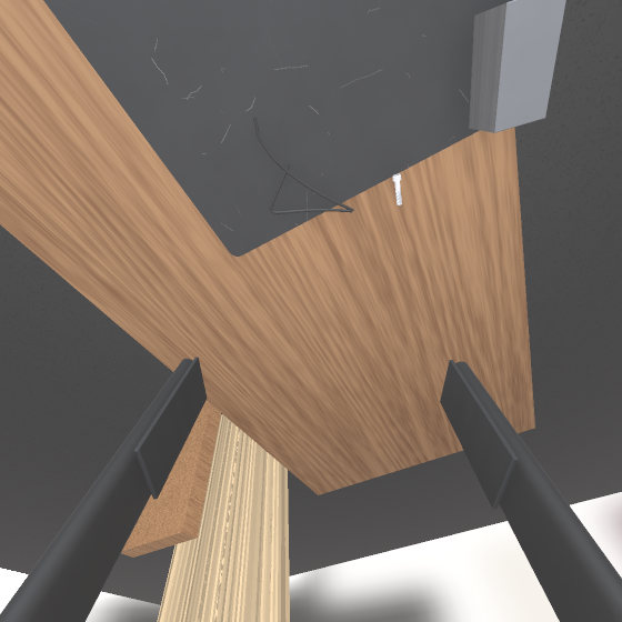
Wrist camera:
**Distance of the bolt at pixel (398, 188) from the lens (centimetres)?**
34.3 centimetres

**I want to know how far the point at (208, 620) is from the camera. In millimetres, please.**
1120 millimetres

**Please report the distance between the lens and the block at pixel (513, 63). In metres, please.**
0.251 metres

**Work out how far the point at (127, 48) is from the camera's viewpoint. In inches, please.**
10.3 inches

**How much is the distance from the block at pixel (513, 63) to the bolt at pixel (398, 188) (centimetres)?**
13.3 centimetres

